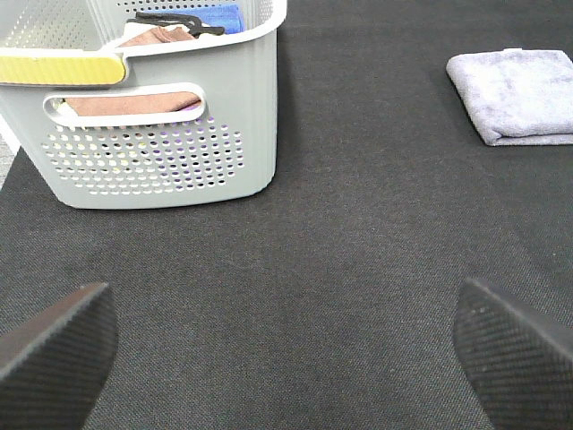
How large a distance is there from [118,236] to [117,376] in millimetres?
134

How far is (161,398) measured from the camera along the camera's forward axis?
32.9 cm

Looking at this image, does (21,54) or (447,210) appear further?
(447,210)

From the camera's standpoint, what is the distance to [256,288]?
1.262 ft

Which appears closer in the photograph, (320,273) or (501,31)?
(320,273)

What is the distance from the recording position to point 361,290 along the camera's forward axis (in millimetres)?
382

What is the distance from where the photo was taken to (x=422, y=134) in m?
0.505

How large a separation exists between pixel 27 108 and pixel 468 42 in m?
0.550

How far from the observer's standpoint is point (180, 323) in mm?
366

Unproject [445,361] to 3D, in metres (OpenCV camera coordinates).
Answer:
(0.124, 0.128, 0.344)

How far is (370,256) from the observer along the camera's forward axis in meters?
0.403

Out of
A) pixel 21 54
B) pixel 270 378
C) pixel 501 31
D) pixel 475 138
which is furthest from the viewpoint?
pixel 501 31

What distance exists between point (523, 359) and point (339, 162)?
398mm

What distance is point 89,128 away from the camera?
13.69 inches

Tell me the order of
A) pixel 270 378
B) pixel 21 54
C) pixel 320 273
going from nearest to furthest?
pixel 21 54, pixel 270 378, pixel 320 273

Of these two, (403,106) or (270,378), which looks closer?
(270,378)

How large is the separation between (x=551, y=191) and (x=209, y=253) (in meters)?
0.348

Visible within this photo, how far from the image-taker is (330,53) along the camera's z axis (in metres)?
0.613

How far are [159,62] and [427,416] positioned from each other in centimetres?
31.1

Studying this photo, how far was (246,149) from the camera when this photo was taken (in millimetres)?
391

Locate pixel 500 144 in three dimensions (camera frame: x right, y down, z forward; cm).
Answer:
(23.7, -5.6, 49.2)

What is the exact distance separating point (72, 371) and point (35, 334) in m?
0.013

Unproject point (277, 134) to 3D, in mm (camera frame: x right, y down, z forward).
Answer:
(-9, -70, 508)
